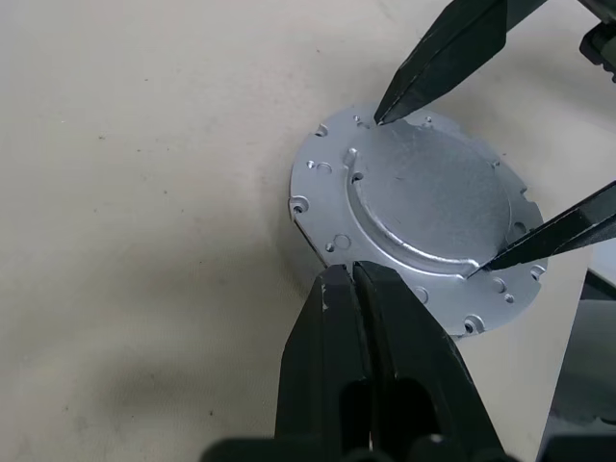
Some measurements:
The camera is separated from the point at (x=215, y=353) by 11.9 centimetres.
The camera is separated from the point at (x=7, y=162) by 13.3 centimetres.
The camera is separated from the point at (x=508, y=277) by 12.1 centimetres.
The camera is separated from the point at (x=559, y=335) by 14.8 centimetres.
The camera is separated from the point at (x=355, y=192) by 11.8 centimetres.
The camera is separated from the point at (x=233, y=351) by 12.0 centimetres.
